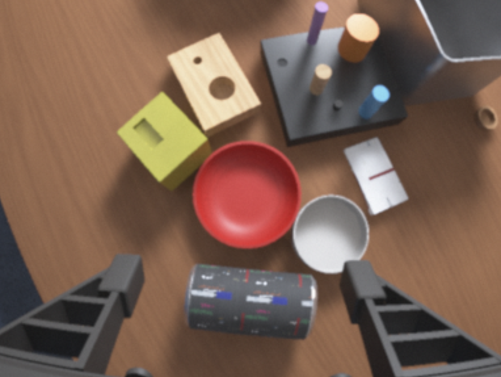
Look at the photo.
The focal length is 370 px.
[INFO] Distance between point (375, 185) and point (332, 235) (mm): 75
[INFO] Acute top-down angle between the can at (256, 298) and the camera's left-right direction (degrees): 6
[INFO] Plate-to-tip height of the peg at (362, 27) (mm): 48
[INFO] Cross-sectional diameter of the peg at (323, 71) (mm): 16
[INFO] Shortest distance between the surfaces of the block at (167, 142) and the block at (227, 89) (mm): 8
